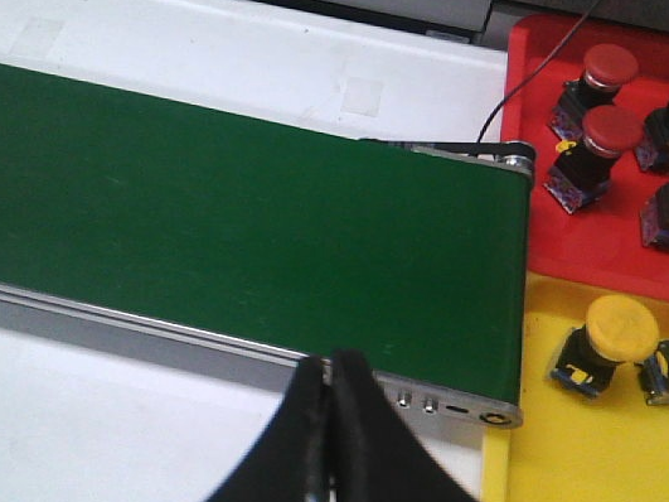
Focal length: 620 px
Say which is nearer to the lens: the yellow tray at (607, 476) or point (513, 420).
point (513, 420)
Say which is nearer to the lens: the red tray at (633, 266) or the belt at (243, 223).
the belt
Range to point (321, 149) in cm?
38.9cm
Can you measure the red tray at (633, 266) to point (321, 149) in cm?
23.5cm
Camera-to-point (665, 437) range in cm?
38.1cm
